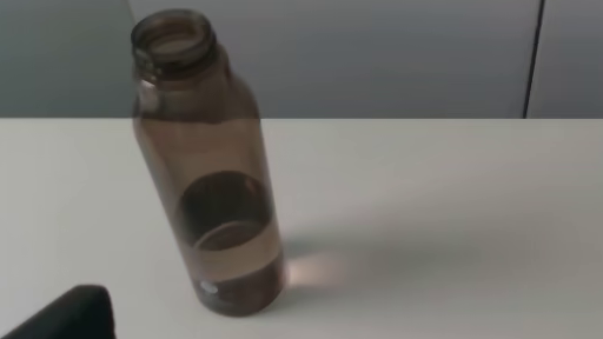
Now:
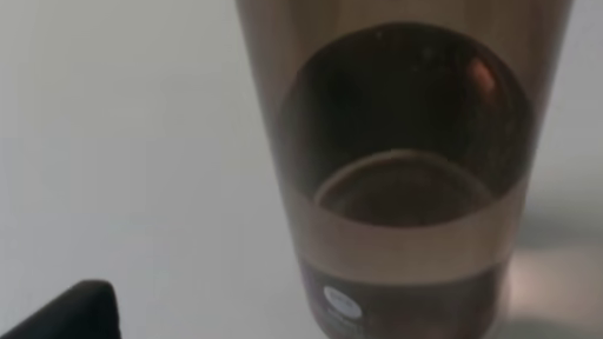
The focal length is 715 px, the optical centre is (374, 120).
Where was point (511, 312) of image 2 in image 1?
[292, 284]
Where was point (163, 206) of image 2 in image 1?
[115, 263]
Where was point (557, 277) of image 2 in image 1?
[313, 264]
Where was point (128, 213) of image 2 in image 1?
[98, 269]
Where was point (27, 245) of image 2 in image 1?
[48, 291]
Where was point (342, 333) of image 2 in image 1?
[211, 303]
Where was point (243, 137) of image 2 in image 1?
[152, 222]
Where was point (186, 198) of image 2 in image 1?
[126, 257]
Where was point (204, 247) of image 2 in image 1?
[139, 279]
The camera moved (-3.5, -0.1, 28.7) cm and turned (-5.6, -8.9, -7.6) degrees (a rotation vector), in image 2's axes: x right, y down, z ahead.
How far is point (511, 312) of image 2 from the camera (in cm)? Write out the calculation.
In image 1: (292, 284)
Lens distortion: small
Corrected for the turn = (292, 284) rotated by (5.6, 8.9, 7.6) degrees = (388, 206)
Disparity in x = 388 - 511 = -123 px
Pixels from centre = 388 - 374 = 14 px
Depth = (focal length · move right - pixels from centre · move ahead) / disparity = (715 · (-3.5) - 14 · 28.7) / (-123) = (-2502.5 - 401.8) / (-123) = -2904.3 / (-123) = 23.6 cm
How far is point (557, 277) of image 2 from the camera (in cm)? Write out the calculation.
In image 1: (313, 264)
Lens distortion: small
Corrected for the turn = (313, 264) rotated by (5.6, 8.9, 7.6) degrees = (411, 190)
Disparity in x = 411 - 557 = -146 px
Pixels from centre = 411 - 374 = 37 px
Depth = (focal length · move right - pixels from centre · move ahead) / disparity = (715 · (-3.5) - 37 · 28.7) / (-146) = (-2502.5 - 1061.9) / (-146) = -3564.4 / (-146) = 24.4 cm
